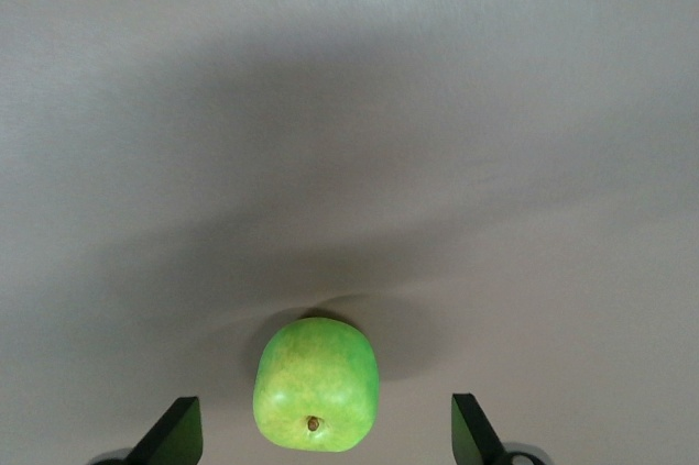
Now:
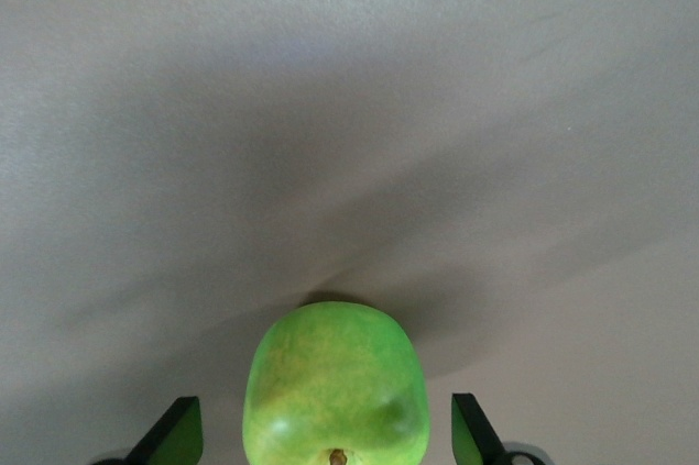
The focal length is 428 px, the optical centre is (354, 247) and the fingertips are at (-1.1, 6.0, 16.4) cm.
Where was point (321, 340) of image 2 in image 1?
[314, 345]
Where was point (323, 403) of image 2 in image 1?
[309, 386]
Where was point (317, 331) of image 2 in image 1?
[312, 339]
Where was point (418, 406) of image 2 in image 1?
[371, 397]
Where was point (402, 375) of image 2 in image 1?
[363, 376]
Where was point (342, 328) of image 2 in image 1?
[329, 339]
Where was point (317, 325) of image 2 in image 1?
[313, 335]
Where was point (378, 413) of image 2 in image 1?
[343, 398]
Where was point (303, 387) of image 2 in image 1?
[298, 374]
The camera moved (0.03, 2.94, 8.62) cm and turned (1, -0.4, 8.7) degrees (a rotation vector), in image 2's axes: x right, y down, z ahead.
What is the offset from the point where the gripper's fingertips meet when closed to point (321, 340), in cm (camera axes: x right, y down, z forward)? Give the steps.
Same point in image 1: (314, 345)
Lens distortion: small
Corrected for the turn = (314, 345) rotated by (-1, 0.4, -8.7) degrees = (333, 358)
Parallax in y = 358 - 340 = 18 px
Pixels from centre = 358 - 247 = 111 px
Depth = (focal length · move down - pixels from centre · move ahead) / parallax = (428 · 2.94 - 111 · 8.62) / 18 = (1258.32 - 956.82) / 18 = 301.5 / 18 = 16.8 cm
Right of the camera = (x - centre x) · depth / focal length = (321 - 354) · 16.8 / 428 = -1.3 cm
Down from the camera = (y - centre y) · depth / focal length = (340 - 247) · 16.8 / 428 = 3.7 cm
From the fingertips = (right, down, depth) - fingertips = (-1.3, 3.7, 16.8) - (-1.1, 6.0, 16.4) = (-0.2, -2.3, 0.4) cm
Is that point where the fingertips would close? no
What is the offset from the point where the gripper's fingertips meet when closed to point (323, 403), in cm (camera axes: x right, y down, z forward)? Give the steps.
Same point in image 1: (309, 386)
Lens distortion: small, but the point shifts too little to triangulate reliably
Depth ≈ 15.3 cm
Right of the camera = (x - centre x) · depth / focal length = (323 - 354) · 15.3 / 428 = -1.1 cm
Down from the camera = (y - centre y) · depth / focal length = (403 - 247) · 15.3 / 428 = 5.6 cm
From the fingertips = (right, down, depth) - fingertips = (-1.1, 5.6, 15.3) - (-1.1, 6.0, 16.4) = (0.0, -0.4, -1.1) cm
Is that point where the fingertips would close? yes
